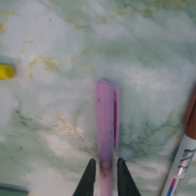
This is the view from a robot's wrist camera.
vertical offset, wrist-cam image, gripper line to the pink pen @ (107, 115)
(Unit: millimeters)
up 43 mm
